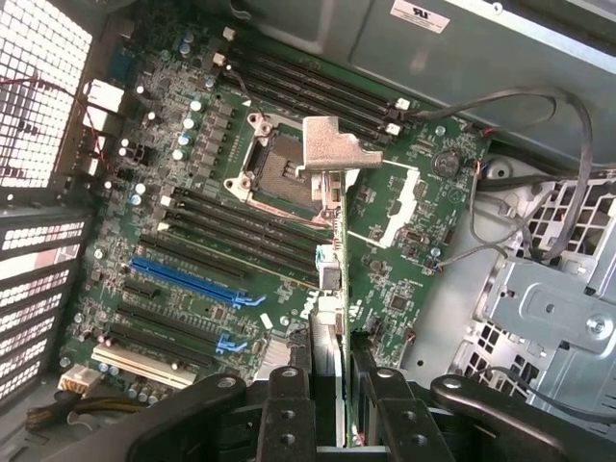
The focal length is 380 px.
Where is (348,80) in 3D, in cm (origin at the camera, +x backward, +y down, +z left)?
(-30.4, -12.5, -3.4)

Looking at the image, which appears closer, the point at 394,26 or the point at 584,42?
the point at 584,42

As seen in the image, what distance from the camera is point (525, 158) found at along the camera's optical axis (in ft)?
1.090

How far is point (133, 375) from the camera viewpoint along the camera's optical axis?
1.058ft

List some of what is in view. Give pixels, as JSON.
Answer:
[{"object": "card", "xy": [331, 280]}]

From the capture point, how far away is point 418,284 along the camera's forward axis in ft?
1.066

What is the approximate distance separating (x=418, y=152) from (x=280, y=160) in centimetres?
11.4

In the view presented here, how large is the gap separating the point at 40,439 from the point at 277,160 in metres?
0.265

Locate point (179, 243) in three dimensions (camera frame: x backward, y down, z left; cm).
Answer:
(-31.3, 0.7, 10.5)

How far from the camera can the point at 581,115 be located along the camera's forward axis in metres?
0.220

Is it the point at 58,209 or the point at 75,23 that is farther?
the point at 58,209

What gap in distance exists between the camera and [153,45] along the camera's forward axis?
29.8cm

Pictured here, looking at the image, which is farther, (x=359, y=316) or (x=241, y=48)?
(x=359, y=316)

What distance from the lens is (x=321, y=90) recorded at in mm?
302

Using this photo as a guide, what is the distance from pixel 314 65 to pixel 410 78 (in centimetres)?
7.7

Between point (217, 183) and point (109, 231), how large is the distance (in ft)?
0.324

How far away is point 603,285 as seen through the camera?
24.9 centimetres

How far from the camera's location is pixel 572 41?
0.164m
